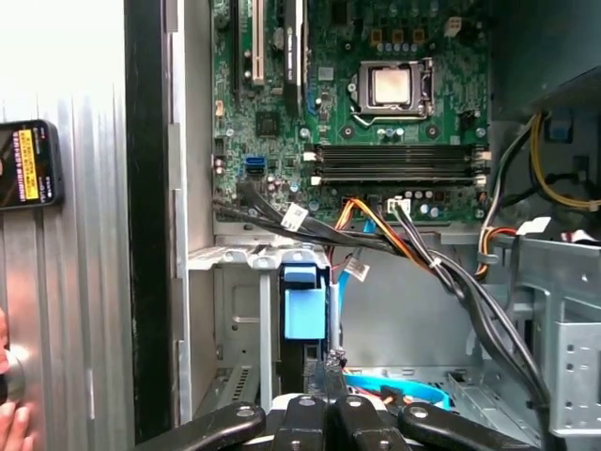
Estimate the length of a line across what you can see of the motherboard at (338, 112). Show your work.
Actual size ≈ 24.2 cm
Endpoints: (215, 112), (487, 112)
Apparent size = 487 − 215 = 272 px
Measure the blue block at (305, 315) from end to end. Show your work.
Actual size ≈ 2.6 cm
Endpoints: (305, 289), (305, 338)
Apparent size = 338 − 289 = 49 px
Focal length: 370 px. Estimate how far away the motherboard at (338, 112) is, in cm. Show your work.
Depth = focal length × actual size / apparent size = 370 × 24.2 / 272 = 32.9 cm
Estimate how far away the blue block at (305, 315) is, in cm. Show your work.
Depth = focal length × actual size / apparent size = 370 × 2.6 / 49 = 19.6 cm
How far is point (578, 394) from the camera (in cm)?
19.2
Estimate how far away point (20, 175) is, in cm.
33.7
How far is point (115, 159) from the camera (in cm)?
34.8
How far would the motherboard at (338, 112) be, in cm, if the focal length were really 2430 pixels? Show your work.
Depth = focal length × actual size / apparent size = 2430 × 24.2 / 272 = 216.2 cm
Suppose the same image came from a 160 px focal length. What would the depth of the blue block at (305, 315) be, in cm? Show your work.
Depth = focal length × actual size / apparent size = 160 × 2.6 / 49 = 8.5 cm
